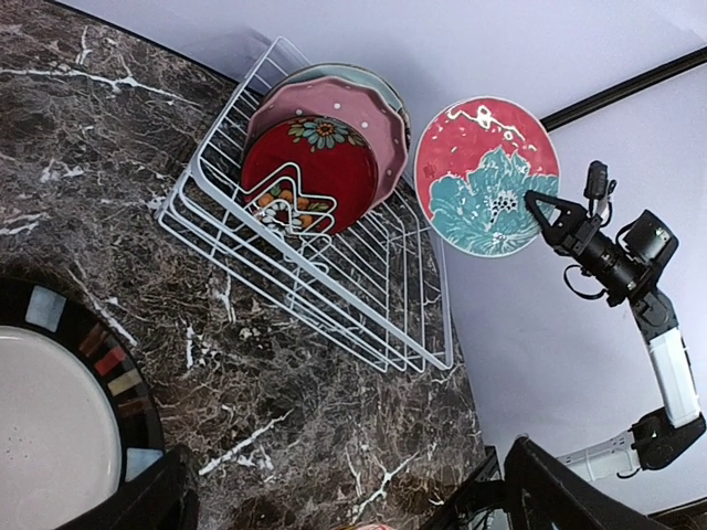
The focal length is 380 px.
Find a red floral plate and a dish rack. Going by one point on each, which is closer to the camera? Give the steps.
Red floral plate: pixel (333, 155), depth ≈ 41.5 cm
Dish rack: pixel (367, 286), depth ≈ 60.3 cm
Compare the depths: 41.5 < 60.3
Closer: red floral plate
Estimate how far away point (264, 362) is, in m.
0.386
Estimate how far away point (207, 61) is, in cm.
48.2
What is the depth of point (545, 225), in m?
0.461
